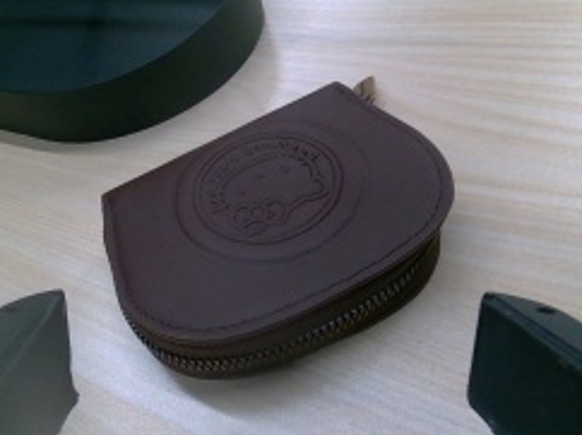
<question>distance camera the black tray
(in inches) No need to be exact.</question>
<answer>Roughly 12 in.</answer>
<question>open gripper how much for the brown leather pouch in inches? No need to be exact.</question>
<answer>Roughly 4 in.</answer>
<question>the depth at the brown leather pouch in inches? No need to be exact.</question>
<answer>Roughly 6 in.</answer>
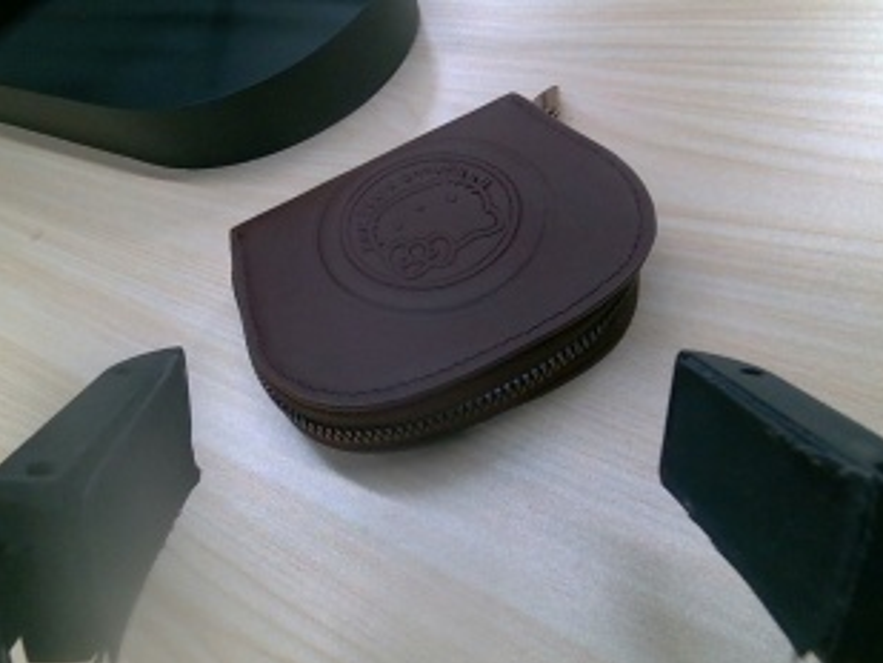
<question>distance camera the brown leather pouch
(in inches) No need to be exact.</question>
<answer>Roughly 6 in.</answer>
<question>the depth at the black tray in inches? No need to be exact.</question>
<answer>Roughly 11 in.</answer>
